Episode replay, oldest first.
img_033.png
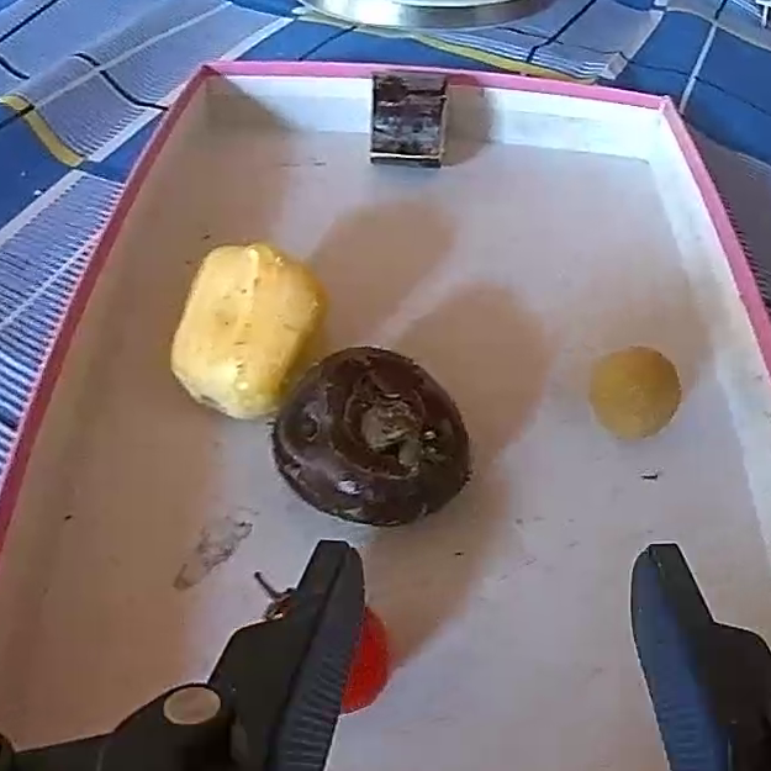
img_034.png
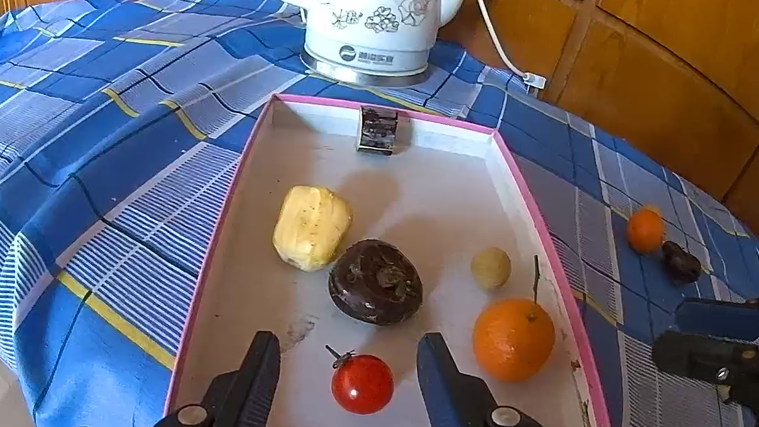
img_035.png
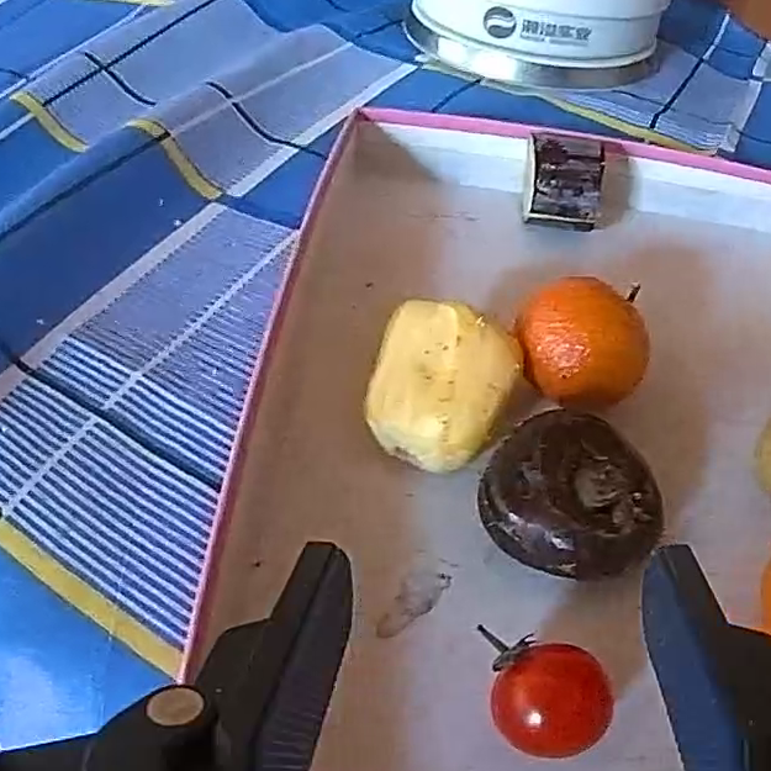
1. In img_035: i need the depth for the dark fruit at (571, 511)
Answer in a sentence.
Its depth is about 17.4 cm.
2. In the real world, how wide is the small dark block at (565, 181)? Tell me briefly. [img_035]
Just about 2.8 cm.
